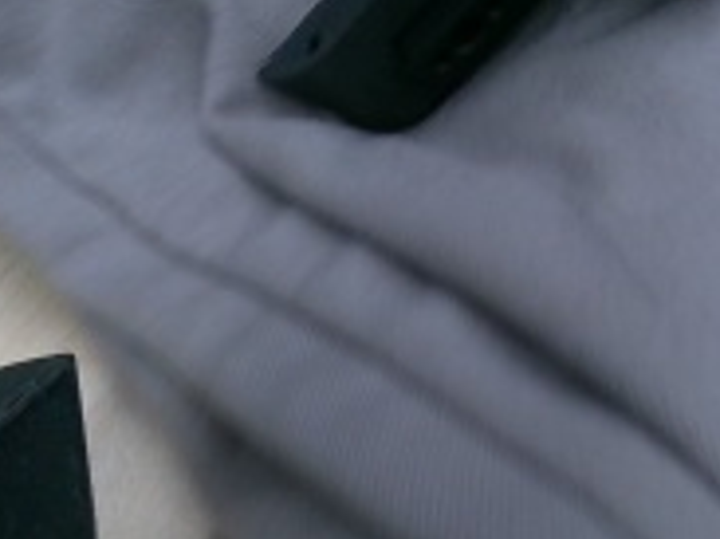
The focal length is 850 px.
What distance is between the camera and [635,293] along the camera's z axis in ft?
0.296

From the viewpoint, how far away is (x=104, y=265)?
10.9 cm

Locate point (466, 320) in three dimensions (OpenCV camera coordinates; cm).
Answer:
(1.2, 0.6, 9.6)

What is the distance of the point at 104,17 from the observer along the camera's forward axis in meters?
0.128

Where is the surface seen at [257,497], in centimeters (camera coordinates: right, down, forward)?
(-1.1, 2.5, 9.4)

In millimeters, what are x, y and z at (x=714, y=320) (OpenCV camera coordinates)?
(38, 5, 89)

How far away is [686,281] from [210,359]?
55mm

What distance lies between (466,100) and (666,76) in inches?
1.04

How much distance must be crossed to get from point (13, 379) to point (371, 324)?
0.126 ft

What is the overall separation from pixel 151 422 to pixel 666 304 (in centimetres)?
6.1

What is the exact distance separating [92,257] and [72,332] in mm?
11

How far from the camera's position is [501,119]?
0.362ft

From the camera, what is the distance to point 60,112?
4.80 inches

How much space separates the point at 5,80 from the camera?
12.2cm

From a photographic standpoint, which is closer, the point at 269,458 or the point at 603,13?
the point at 269,458

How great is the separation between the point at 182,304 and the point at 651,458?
0.186 ft

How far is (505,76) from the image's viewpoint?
0.117 meters

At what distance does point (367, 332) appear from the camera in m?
0.099

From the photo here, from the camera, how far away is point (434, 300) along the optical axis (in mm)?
99

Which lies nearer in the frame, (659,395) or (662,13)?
(659,395)

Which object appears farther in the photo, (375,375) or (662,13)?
(662,13)
